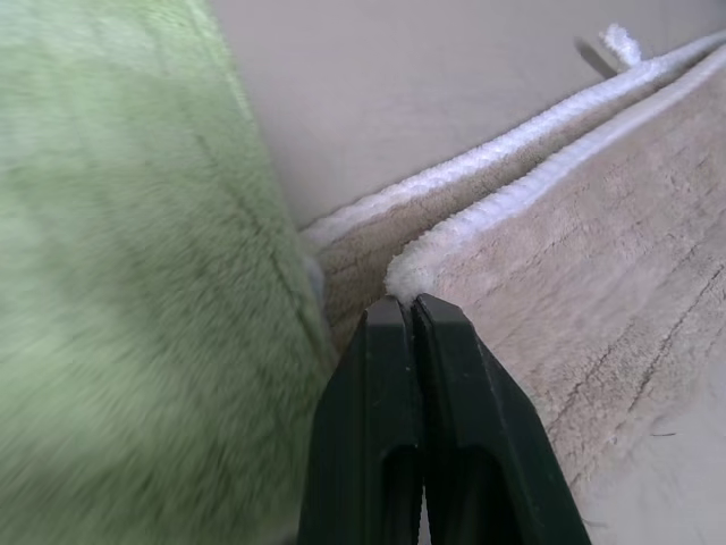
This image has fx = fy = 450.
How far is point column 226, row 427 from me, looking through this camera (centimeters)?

roughly 8.2 cm

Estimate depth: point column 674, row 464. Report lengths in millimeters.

roughly 144 mm

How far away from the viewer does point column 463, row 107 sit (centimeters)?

roughly 19.2 cm

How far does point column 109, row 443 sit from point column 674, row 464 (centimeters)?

roughly 16.4 cm

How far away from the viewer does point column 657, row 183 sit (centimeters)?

roughly 17.6 cm

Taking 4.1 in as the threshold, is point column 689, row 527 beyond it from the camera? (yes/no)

yes

